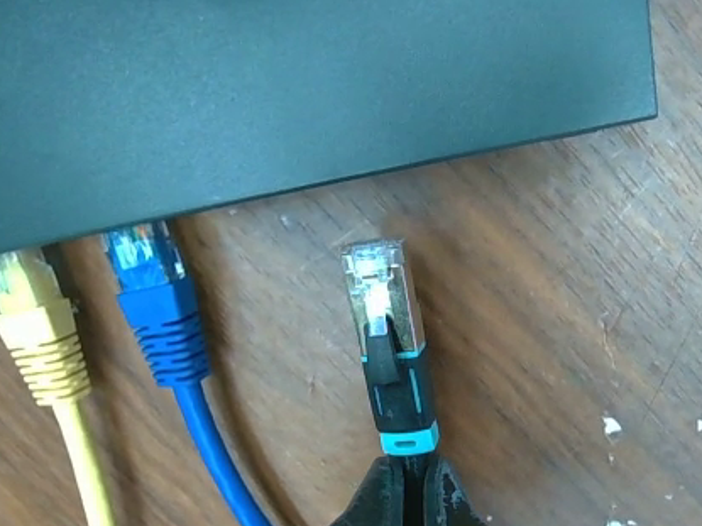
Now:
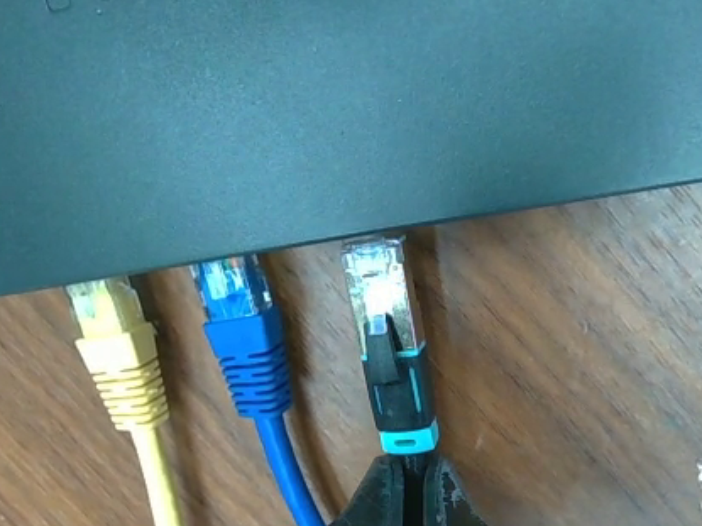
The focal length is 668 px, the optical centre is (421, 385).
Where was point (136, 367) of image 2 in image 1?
[53, 341]
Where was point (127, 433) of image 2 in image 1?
[49, 409]
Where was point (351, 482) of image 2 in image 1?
[275, 451]
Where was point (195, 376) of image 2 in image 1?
[116, 351]
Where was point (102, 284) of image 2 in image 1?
[15, 259]
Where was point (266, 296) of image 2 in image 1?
[178, 267]
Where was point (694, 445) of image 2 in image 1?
[598, 399]
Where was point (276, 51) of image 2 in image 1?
[165, 21]
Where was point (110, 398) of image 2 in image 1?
[29, 373]
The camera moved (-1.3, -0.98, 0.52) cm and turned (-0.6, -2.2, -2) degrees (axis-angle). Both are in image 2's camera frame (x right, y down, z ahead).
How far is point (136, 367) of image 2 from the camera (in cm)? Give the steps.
Same point in image 1: (53, 341)
Lens distortion: small
Corrected for the turn = (53, 341) rotated by (0.6, 2.2, 2) degrees = (87, 323)
Shift in x = 87 − 136 = -49 px
Pixels from centre = 87 − 421 = -334 px
Depth = (focal length × move right − pixels from centre × move ahead) ÷ shift = (668 × (-1.3) − (-334) × 0.52) ÷ (-49) = (-868.4 − (-173.68)) ÷ (-49) = -694.72 ÷ (-49) = 14.2 cm
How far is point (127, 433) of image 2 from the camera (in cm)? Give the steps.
Same point in image 1: (49, 409)
Lens distortion: small
Corrected for the turn = (49, 409) rotated by (0.6, 2.2, 2) degrees = (82, 389)
Shift in x = 82 − 127 = -45 px
Pixels from centre = 82 − 421 = -339 px
Depth = (focal length × move right − pixels from centre × move ahead) ÷ shift = (668 × (-1.3) − (-339) × 0.52) ÷ (-45) = (-868.4 − (-176.28)) ÷ (-45) = -692.12 ÷ (-45) = 15.4 cm
